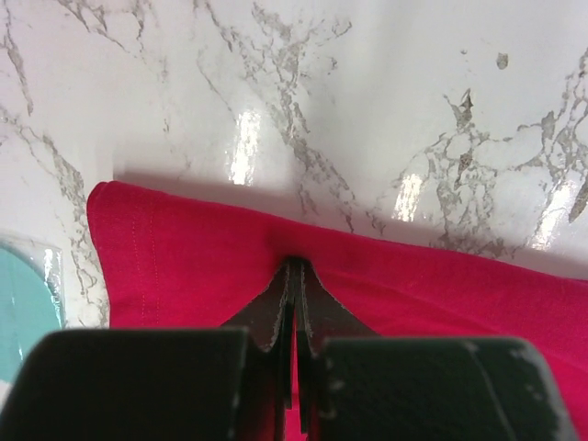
**Question:** I'd like to know which is nearer the camera: the spot at pixel (237,322) or the spot at pixel (465,312).
(a) the spot at pixel (465,312) (b) the spot at pixel (237,322)
**Answer:** b

**Question:** What's the z-distance of the spot at pixel (255,222) from the camera?
(a) 0.286 m (b) 0.141 m
**Answer:** b

**Question:** Compute the norm of the vector from the spot at pixel (161,24) to the spot at pixel (255,222).
(a) 0.077 m (b) 0.052 m
**Answer:** a

**Question:** What depth would a depth sensor at the camera report for the spot at pixel (367,62)?
(a) 0.123 m (b) 0.233 m
**Answer:** a

**Question:** the camera and the spot at pixel (336,176) more than 0.058 m apart?
(a) No (b) Yes
**Answer:** b

**Question:** Tell me if the spot at pixel (161,24) is beyond 0.05 m from the camera.
(a) Yes (b) No
**Answer:** a

